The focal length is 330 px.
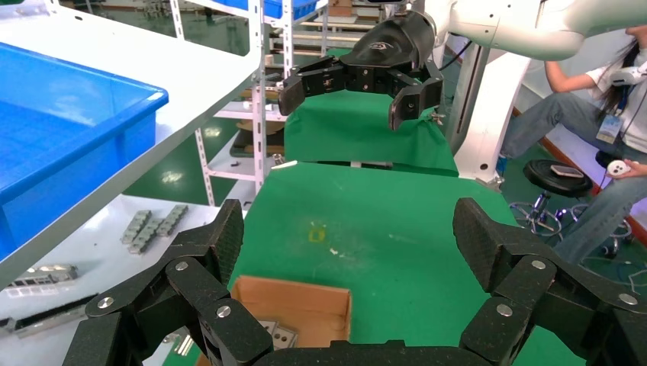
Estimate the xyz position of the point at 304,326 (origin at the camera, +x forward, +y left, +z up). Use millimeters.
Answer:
(511, 30, -216)

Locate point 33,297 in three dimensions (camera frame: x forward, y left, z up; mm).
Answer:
(662, 585, -223)

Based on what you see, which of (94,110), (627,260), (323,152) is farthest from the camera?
(627,260)

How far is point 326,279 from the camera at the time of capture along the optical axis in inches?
23.84

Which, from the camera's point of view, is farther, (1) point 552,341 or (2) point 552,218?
(2) point 552,218

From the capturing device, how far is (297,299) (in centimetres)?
52.0

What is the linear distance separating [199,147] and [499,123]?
1.68 m

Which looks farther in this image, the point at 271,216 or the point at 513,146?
the point at 513,146

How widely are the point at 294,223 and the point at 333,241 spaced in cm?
10.0

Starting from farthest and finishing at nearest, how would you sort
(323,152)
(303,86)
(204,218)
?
(323,152), (204,218), (303,86)

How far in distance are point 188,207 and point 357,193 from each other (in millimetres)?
465

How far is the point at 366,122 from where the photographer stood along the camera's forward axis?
1429mm

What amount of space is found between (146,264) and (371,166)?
1.09m

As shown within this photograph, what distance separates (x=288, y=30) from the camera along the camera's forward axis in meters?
1.35

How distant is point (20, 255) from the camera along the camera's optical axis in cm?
25.1

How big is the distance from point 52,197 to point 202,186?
213.5 centimetres

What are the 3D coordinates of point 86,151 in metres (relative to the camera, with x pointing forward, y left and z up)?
(0.280, 0.202, 0.030)

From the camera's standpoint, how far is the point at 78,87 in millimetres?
387

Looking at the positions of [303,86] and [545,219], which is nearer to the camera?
[303,86]

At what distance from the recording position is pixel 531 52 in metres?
0.55

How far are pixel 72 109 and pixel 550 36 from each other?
27.23 inches

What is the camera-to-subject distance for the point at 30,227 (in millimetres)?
256

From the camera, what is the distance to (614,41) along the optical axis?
2590 mm
